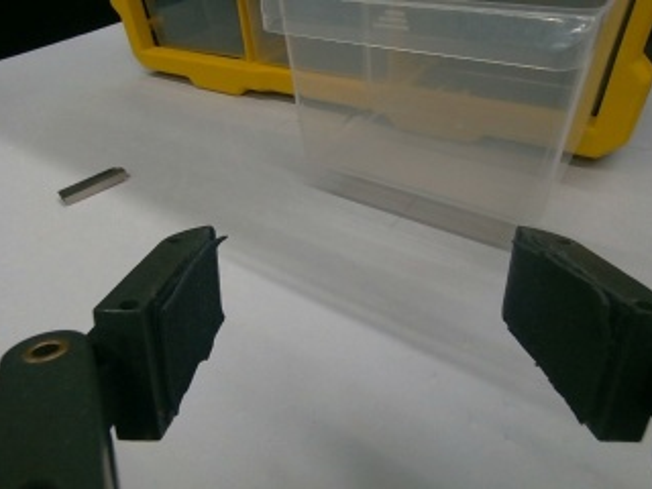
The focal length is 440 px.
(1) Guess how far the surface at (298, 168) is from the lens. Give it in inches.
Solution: Maybe 10.3 in.
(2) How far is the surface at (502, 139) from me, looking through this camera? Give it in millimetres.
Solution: It's roughly 159 mm from the lens.
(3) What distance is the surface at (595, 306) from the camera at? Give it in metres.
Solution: Its depth is about 0.074 m.
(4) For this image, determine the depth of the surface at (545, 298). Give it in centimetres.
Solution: Somewhere near 8.8 cm.
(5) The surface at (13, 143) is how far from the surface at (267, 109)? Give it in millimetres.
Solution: It comes to 184 mm.
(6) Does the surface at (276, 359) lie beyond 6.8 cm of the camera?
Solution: Yes
